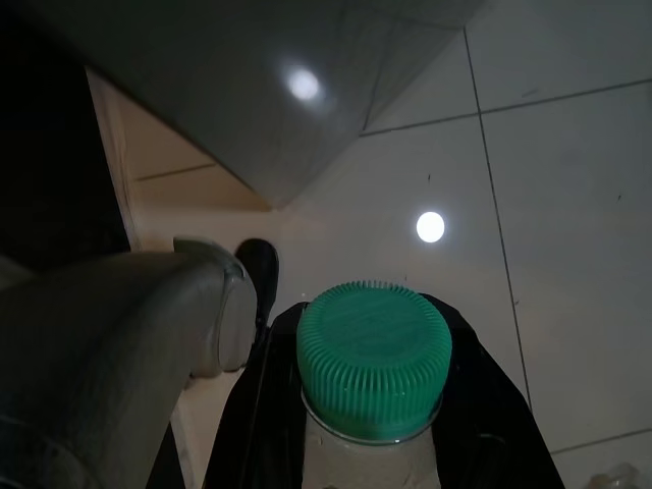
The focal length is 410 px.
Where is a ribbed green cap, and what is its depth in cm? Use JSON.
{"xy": [372, 340], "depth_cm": 7.1}
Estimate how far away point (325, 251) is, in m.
0.637
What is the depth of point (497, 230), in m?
0.650
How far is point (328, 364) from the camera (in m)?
0.068
